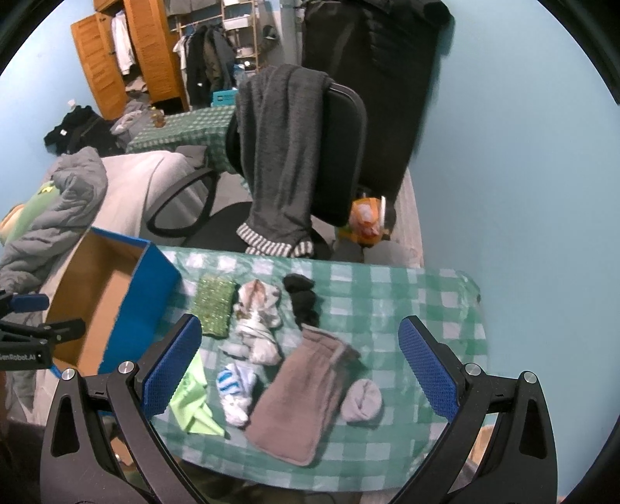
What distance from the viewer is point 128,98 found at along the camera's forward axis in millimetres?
1728

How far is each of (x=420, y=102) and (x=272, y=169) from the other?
0.65 m

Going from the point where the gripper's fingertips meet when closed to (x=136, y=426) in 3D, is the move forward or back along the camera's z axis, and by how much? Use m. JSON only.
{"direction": "back", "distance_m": 0.090}

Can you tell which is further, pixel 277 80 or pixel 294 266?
pixel 277 80

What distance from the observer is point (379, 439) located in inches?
10.12

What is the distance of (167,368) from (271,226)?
2.188 ft

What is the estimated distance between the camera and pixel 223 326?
36.0 centimetres

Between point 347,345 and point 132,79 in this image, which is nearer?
point 347,345

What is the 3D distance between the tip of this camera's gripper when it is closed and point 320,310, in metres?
0.26

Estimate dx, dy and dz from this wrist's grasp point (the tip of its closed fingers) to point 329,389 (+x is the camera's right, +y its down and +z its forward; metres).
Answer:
(0.038, 0.145, 0.146)

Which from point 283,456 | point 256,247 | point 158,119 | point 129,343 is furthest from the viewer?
point 158,119

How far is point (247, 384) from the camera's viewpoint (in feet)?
0.95

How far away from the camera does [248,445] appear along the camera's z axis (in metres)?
0.26

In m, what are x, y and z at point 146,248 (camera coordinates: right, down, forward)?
(-0.241, -0.004, 0.320)

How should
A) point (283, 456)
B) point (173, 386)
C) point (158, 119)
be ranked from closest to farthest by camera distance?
point (173, 386)
point (283, 456)
point (158, 119)

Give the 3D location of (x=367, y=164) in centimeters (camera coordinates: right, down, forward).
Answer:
(30.9, -39.8, 102.7)

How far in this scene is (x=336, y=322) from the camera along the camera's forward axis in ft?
1.20

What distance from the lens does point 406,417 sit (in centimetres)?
27.0

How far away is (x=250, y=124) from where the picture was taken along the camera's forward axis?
0.58m

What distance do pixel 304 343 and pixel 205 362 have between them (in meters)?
0.17

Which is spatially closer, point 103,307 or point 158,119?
point 103,307

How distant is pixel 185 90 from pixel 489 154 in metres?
2.48

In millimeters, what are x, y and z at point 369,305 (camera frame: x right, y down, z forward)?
(115, 90, 377)

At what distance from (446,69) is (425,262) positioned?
653mm

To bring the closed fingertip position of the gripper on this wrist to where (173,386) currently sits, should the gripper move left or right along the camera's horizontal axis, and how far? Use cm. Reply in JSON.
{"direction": "left", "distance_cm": 5.1}

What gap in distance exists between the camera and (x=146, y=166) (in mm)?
1065

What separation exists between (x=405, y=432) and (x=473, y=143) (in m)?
0.60
